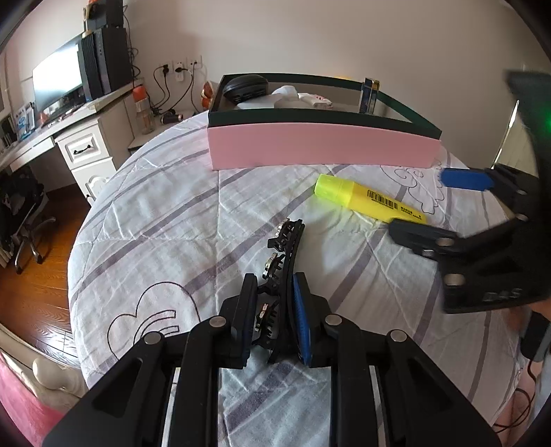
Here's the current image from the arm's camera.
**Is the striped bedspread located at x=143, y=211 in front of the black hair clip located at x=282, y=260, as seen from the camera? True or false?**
false

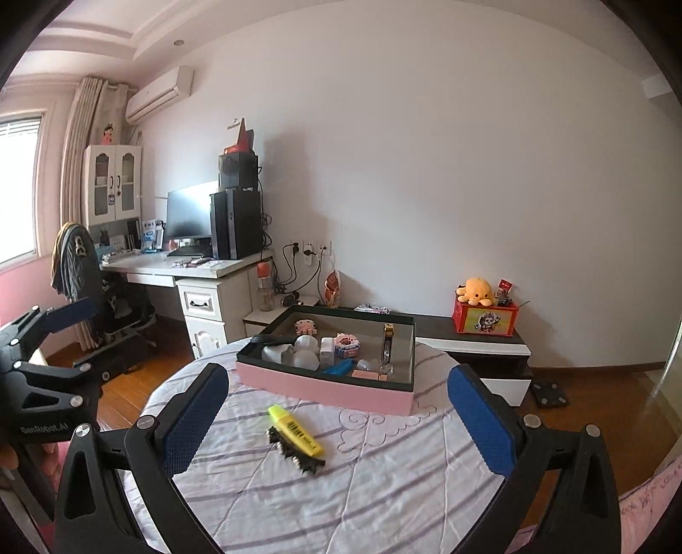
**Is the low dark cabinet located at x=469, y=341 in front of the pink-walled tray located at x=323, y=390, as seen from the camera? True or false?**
false

